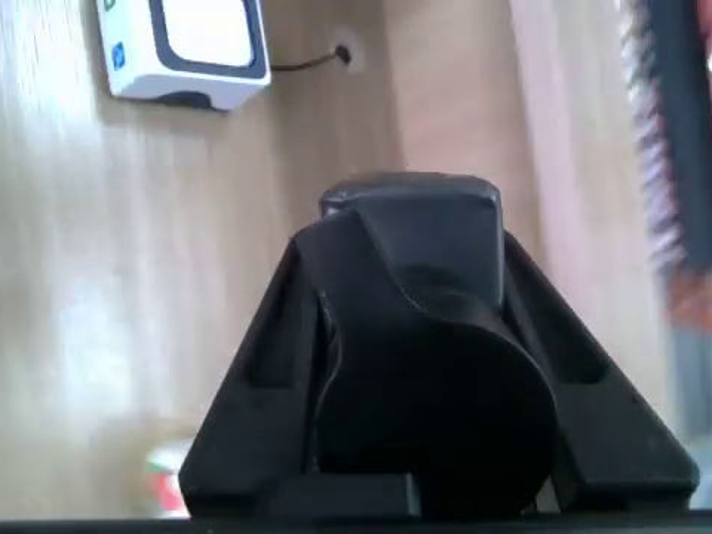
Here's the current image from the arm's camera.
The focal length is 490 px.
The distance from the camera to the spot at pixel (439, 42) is 0.581 meters.
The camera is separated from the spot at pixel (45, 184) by 0.338 meters.
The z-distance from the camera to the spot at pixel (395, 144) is 0.612 meters.
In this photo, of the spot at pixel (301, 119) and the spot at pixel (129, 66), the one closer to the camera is the spot at pixel (129, 66).
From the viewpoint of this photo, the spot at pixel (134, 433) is 0.358 meters away.
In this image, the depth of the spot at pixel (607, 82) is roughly 0.386 meters.
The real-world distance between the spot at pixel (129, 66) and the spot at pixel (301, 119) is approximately 0.191 meters.
